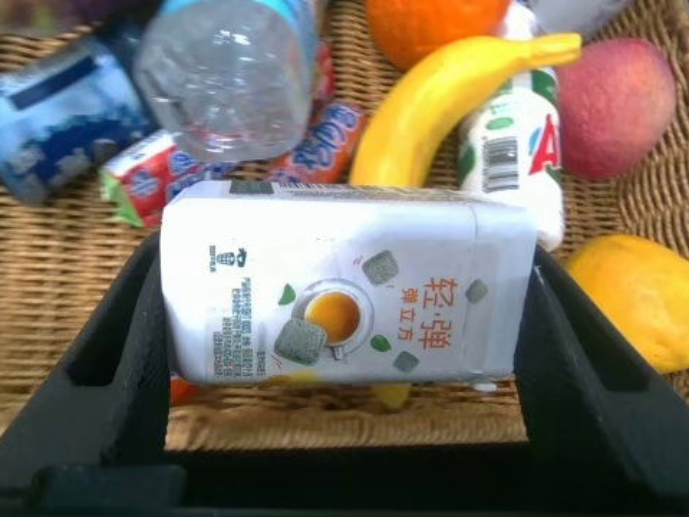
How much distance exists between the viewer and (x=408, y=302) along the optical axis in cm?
9.8

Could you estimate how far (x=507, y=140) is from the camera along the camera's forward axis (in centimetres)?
23.8

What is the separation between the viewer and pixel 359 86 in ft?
0.895

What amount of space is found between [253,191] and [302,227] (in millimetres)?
17

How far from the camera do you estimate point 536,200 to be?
230mm

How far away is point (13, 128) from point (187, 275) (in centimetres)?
12.8

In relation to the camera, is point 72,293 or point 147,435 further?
point 72,293

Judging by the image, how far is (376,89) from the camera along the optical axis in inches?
10.89

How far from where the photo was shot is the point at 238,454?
204mm

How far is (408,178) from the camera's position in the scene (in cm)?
22.0

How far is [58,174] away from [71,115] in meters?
0.025

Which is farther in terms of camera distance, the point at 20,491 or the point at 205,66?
the point at 205,66

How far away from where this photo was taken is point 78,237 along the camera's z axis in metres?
0.203

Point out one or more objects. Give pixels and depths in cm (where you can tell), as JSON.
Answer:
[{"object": "curved banana", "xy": [421, 101], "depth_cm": 22.7}, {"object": "clear ribbed bottle", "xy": [227, 72]}, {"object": "small white carton", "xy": [342, 287], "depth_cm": 9.4}]

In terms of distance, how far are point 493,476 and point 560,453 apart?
0.175 m

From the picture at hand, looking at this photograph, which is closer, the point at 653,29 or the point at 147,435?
the point at 147,435

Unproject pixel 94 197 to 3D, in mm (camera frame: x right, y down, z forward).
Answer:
(-118, -29, 209)

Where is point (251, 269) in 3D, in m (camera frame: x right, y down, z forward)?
(-0.018, 0.002, 0.090)
